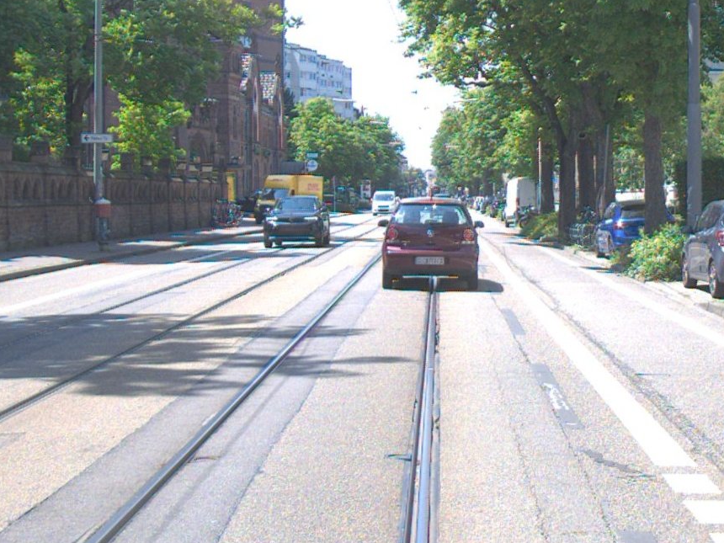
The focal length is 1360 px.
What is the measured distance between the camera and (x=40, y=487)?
7643 mm

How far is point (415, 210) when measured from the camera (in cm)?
2206

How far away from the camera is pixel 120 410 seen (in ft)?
33.6

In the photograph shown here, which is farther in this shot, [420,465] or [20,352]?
[20,352]

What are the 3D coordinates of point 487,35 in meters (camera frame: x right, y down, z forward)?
(5.01, -9.04, 54.24)

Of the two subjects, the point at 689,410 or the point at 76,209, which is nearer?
the point at 689,410

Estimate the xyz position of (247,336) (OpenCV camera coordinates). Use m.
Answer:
(-1.26, 0.68, 15.38)

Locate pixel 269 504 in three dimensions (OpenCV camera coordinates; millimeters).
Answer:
(-456, 1114, 6965)

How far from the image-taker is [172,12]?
4941 centimetres

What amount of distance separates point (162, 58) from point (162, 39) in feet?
2.19

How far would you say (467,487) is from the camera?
743 cm

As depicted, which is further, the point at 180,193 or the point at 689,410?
the point at 180,193

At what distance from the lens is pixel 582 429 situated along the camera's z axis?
30.1ft

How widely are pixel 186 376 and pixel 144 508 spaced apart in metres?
5.04

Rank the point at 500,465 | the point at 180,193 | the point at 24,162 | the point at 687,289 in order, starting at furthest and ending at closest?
the point at 180,193 → the point at 24,162 → the point at 687,289 → the point at 500,465

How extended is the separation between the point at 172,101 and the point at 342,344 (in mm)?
39776

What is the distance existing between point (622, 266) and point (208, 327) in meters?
14.2

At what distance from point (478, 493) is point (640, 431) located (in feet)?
7.18

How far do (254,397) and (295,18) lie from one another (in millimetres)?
42620

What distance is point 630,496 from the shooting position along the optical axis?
7065 mm

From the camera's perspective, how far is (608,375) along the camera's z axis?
11.8m

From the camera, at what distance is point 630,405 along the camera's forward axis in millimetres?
10281

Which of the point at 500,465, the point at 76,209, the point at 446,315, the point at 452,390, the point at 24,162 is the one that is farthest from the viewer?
the point at 76,209
